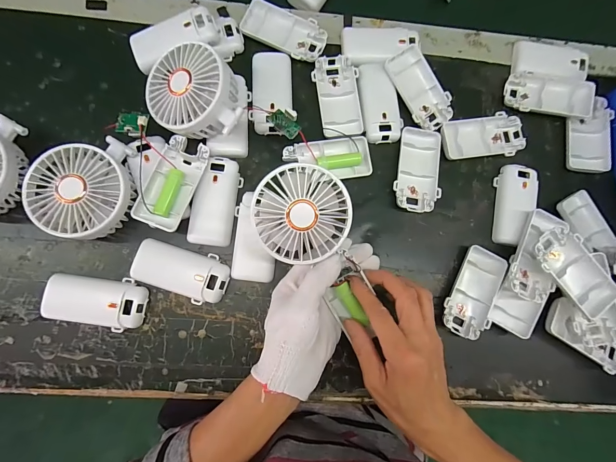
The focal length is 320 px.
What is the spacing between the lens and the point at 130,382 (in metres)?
0.31

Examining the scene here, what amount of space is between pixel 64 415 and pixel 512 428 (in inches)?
63.14

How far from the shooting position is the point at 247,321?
0.33m

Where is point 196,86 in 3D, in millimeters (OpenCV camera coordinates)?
(-106, -136, 300)

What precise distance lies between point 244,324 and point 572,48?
20.64 inches

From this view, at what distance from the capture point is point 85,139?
34.0 centimetres

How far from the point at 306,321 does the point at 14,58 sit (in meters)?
0.42

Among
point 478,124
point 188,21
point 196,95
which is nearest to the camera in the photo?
point 196,95

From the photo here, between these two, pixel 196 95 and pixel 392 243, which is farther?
pixel 392 243

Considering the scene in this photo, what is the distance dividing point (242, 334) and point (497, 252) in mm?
295

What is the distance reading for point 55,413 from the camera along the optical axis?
1027 mm

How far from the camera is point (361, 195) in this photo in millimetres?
361

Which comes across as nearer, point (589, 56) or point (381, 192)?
point (381, 192)

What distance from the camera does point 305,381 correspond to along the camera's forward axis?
26.9 centimetres

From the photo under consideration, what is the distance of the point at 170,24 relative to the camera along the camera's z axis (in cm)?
33.6

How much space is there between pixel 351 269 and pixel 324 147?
5.52 inches

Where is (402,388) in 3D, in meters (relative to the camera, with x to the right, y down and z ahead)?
(0.076, 0.126, 0.254)

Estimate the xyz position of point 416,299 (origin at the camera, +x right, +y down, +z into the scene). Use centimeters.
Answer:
(9.4, 5.9, 27.6)

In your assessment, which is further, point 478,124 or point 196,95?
point 478,124

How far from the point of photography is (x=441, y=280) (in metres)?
0.35

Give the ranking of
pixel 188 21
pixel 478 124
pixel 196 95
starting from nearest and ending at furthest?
pixel 196 95, pixel 188 21, pixel 478 124

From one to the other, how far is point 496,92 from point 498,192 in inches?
5.08

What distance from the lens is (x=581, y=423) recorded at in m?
1.03
